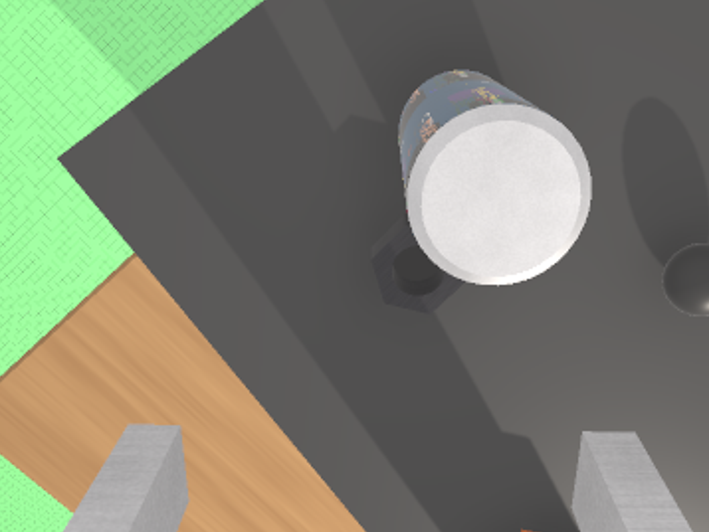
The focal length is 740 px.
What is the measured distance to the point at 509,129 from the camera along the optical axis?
0.205 meters

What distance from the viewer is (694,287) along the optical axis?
12.76 inches

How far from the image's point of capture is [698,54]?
324mm

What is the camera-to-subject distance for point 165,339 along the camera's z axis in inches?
14.82

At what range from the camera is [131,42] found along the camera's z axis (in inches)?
42.24

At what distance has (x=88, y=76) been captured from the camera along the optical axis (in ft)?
3.575

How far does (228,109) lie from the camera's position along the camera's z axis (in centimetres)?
33.9

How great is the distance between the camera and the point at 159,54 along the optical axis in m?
1.076
